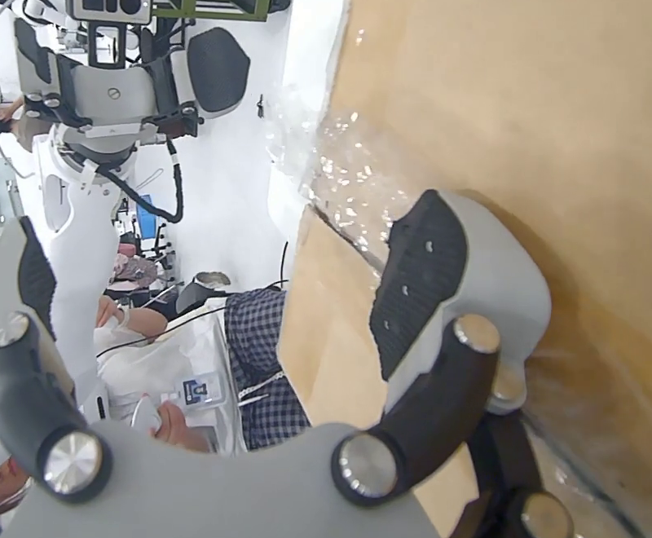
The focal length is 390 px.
1. Range to the spot at (x=248, y=401), in mm? Don't use digits.
Nine hundred forty-nine millimetres.
2. the spot at (x=599, y=282) further from lens than the spot at (x=259, y=35)
Reply YES or NO.
NO.
3. ok so the spot at (x=270, y=78) and the spot at (x=487, y=323), which one is further away from the camera in this shot
The spot at (x=270, y=78).
4. What is the distance between the spot at (x=270, y=78) and the spot at (x=487, y=323), measured point to point, in mm? Don't use digits.
One thousand nine hundred seventy-two millimetres.
5. Distance from the spot at (x=470, y=402) to the spot at (x=248, y=401), in mm? Don't use digits.
Nine hundred forty-three millimetres.
6. What is the depth value of the spot at (x=57, y=372), in mm? Don't use digits.
Seventy-two millimetres.
7. what is distance of the spot at (x=470, y=402) to the camera
Measure in mm. Don't use digits.
Seventy-five millimetres.
8. Estimate, in the real 3D scene, the distance from the spot at (x=57, y=372) to the spot at (x=259, y=35). Measure in mm. Don't use digits.
Two thousand seventy-five millimetres.
